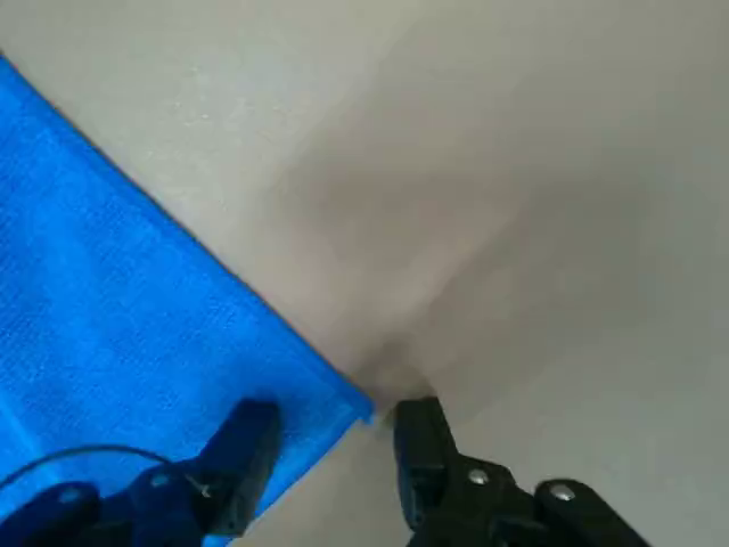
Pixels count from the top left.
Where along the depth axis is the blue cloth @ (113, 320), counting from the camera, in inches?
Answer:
about 6.0 inches
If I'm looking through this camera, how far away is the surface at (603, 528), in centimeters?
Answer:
about 8.4 centimeters
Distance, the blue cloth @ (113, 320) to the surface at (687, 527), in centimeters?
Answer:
about 24.1 centimeters
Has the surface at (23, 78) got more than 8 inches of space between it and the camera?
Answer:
no
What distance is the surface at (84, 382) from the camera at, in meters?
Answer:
about 0.158 meters
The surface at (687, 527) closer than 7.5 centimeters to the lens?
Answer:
no
